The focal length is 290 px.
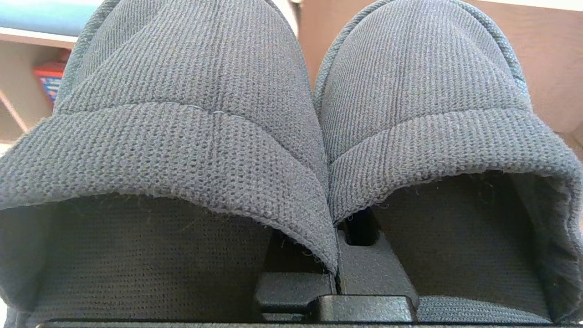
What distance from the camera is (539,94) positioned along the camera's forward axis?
1.148 metres

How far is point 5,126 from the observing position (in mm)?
933

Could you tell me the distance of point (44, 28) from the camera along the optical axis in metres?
0.661

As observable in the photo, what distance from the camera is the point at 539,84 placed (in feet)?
3.685
